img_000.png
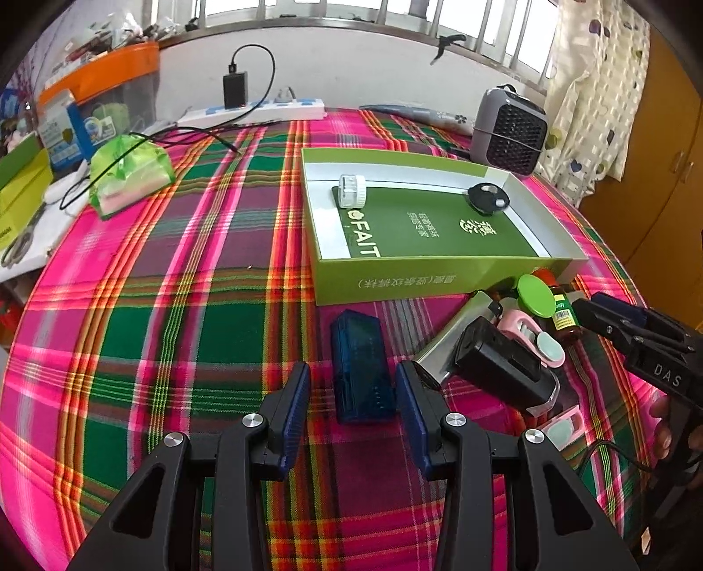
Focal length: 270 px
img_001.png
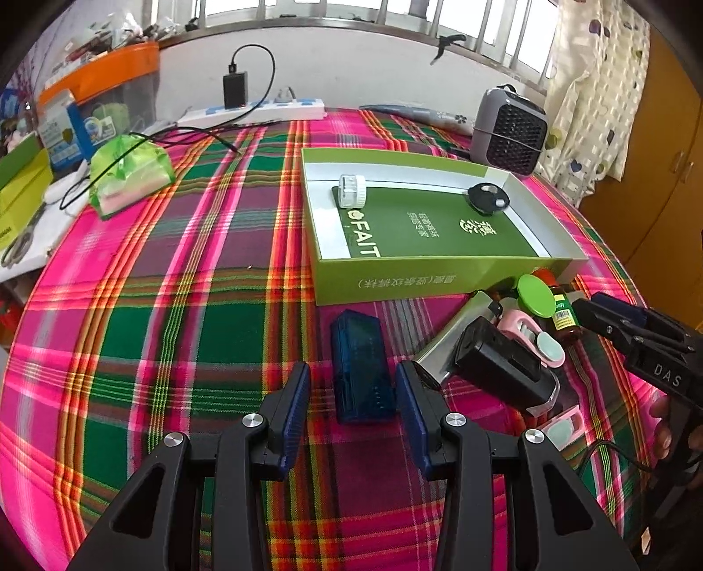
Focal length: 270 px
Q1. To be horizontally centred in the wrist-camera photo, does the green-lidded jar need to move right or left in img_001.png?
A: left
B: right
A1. A

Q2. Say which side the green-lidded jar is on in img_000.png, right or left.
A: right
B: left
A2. A

